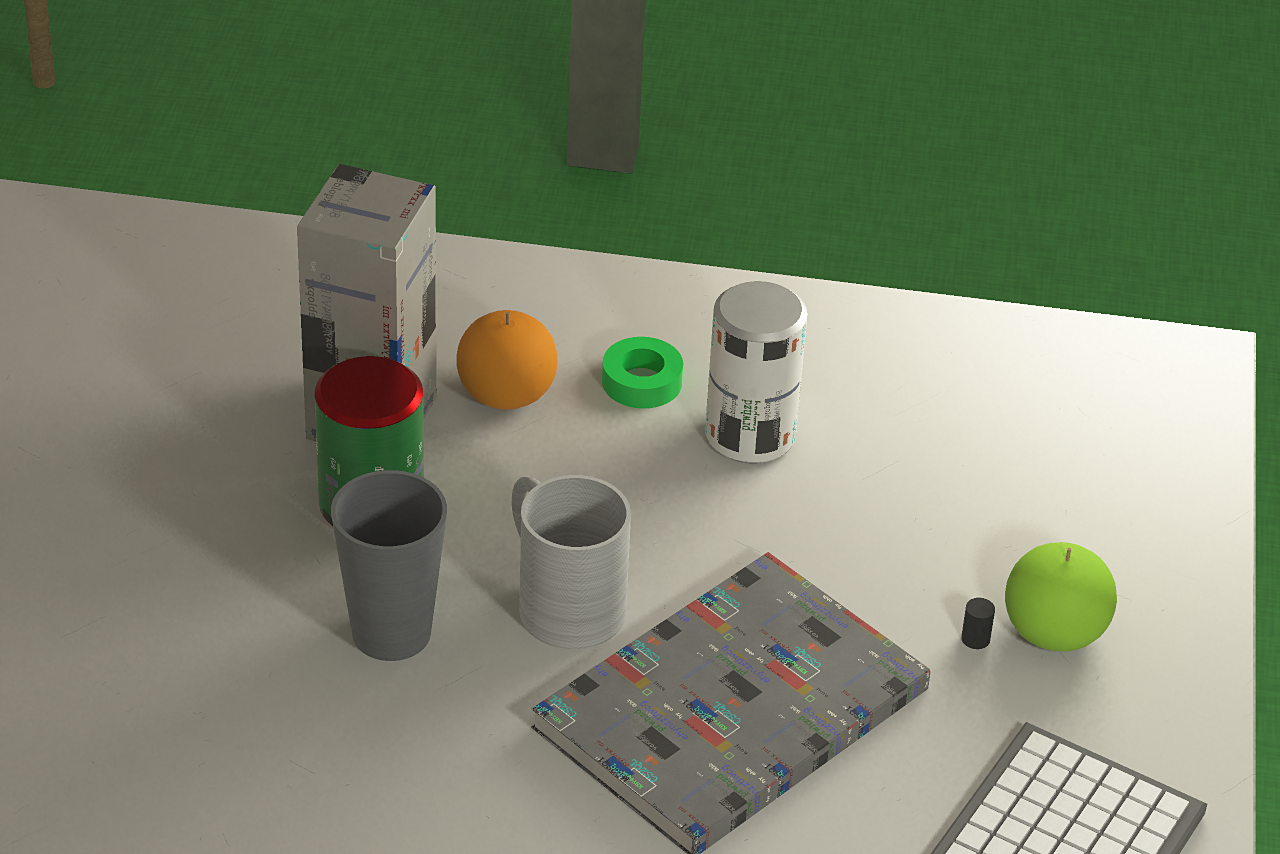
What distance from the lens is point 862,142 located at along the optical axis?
3.93 m

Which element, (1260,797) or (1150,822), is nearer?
(1150,822)

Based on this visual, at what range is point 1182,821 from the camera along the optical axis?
2001 millimetres

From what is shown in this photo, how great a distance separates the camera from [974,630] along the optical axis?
2.12 m

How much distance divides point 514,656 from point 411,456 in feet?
0.52

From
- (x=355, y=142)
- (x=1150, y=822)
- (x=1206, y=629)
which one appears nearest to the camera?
(x=1150, y=822)

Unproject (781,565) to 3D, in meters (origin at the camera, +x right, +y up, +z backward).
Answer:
(0.097, -0.095, -2.157)

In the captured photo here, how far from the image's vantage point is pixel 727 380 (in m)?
2.21

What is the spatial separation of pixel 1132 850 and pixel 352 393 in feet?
1.98

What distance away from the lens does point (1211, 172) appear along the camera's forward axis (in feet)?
12.84

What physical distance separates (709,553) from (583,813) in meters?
0.26

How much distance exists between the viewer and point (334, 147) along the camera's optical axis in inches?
152.80

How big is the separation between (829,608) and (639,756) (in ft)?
0.62

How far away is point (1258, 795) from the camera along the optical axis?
10.280ft

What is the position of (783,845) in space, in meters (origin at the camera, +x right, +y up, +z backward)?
(0.091, -0.266, -1.992)

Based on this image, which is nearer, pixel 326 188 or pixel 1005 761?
pixel 1005 761

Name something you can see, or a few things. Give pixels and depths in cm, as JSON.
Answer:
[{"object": "book", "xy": [730, 702], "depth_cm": 205.8}]

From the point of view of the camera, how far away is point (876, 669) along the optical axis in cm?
208.6
